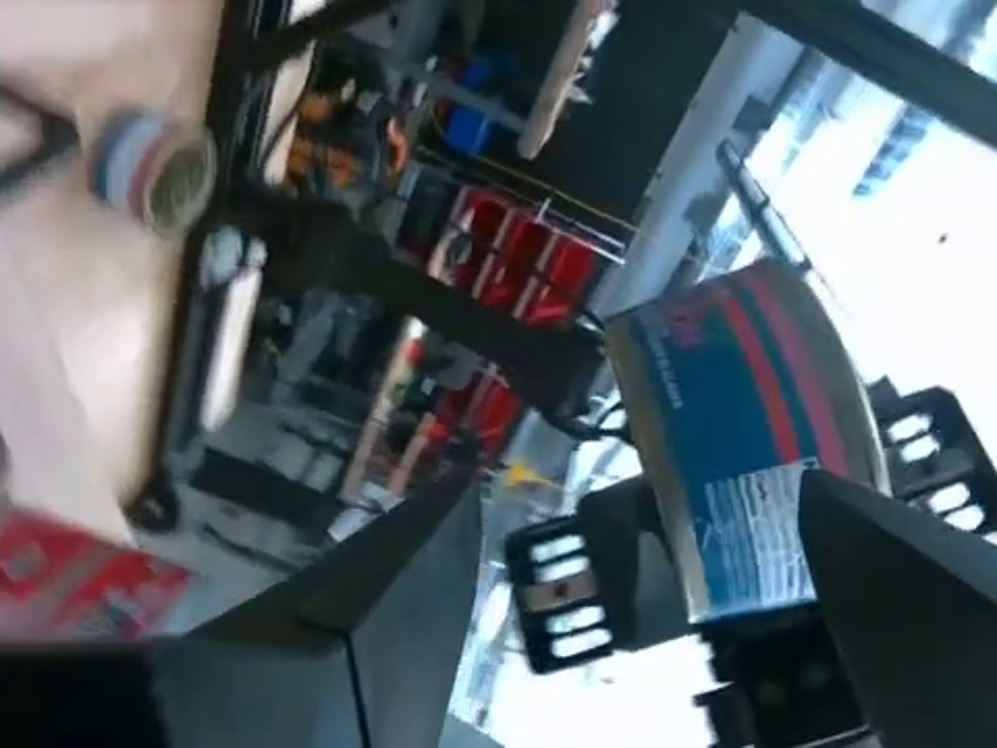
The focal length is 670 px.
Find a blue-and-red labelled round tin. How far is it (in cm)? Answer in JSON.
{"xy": [152, 154], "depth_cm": 46.9}
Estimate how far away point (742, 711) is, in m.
0.25
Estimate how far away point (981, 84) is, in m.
0.53
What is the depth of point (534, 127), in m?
2.61
